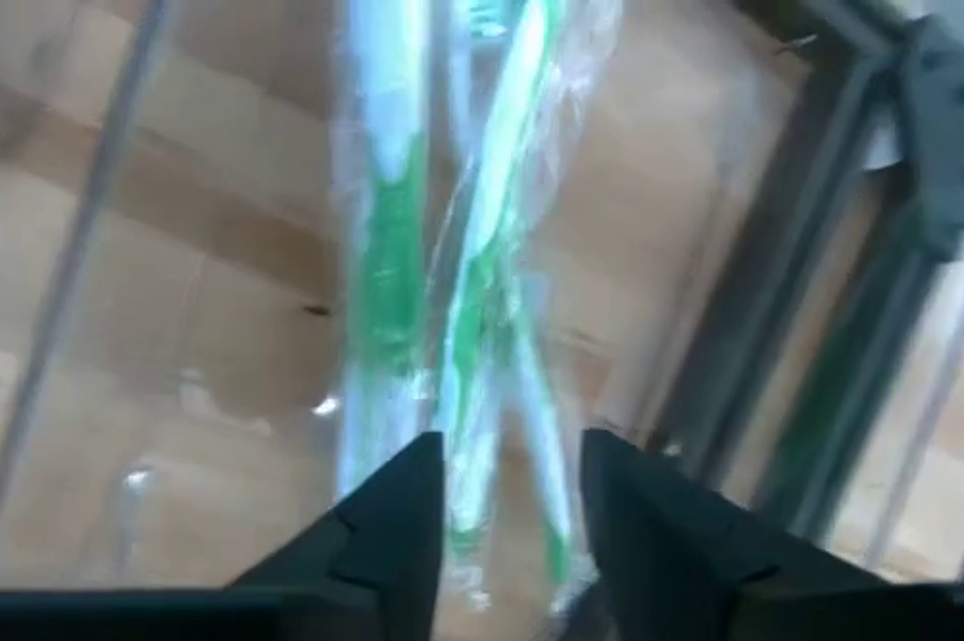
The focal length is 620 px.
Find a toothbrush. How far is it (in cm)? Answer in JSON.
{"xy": [394, 400], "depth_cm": 16.2}
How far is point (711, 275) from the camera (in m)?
0.204
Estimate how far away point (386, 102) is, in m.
0.156
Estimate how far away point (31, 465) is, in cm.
15.2
